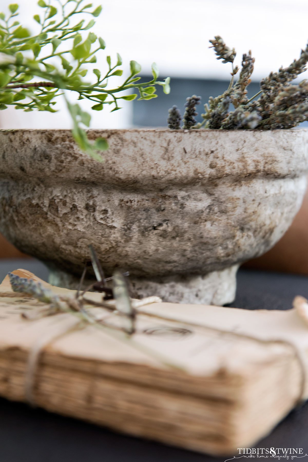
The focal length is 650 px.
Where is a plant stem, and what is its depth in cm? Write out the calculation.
Position in the image: (33, 85)
Endpoints: (5, 86), (57, 85)
Apparent span = sqrt((57 - 5)^2 + (86 - 85)^2) = 52 px
Real span ≈ 3.3 cm
Distance from the camera = focal length * real span / apparent span = 650 * 3.3 / 52 = 41.2 cm
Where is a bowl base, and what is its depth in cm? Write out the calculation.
Position in the image: (172, 287)
Endpoints: (49, 281), (234, 288)
Apparent span = sqrt((234 - 49)^2 + (288 - 281)^2) = 185 px
Real span ≈ 14.1 cm
Distance from the camera = focal length * real span / apparent span = 650 * 14.1 / 185 = 49.5 cm
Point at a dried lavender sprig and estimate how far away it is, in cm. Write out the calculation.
Position in the image: (243, 81)
Endpoints: (236, 107), (250, 50)
Apparent span = sqrt((250 - 236)^2 + (107 - 50)^2) = 59 px
Real span ≈ 4.1 cm
Distance from the camera = focal length * real span / apparent span = 650 * 4.1 / 59 = 45.2 cm
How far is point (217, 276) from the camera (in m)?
0.50
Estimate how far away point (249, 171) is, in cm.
43.8
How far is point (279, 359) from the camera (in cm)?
32.3
